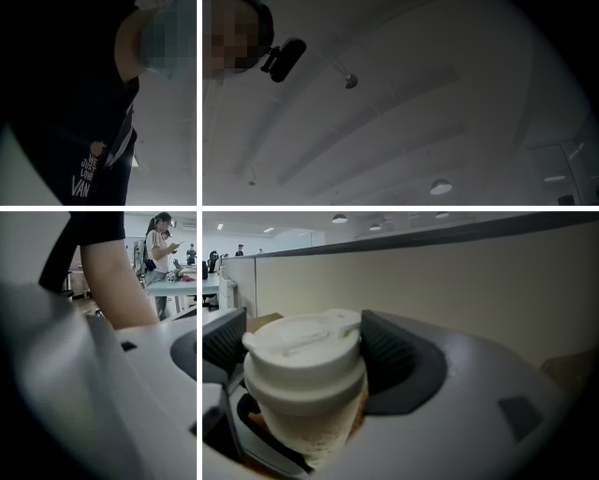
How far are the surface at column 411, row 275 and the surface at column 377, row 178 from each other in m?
4.85

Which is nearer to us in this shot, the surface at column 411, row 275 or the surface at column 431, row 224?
surface at column 411, row 275

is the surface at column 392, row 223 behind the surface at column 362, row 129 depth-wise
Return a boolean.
true

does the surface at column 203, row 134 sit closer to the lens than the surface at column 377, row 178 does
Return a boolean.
true

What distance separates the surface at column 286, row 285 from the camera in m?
0.54

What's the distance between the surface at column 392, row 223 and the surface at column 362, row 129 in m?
3.86

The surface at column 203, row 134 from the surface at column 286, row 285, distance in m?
3.46

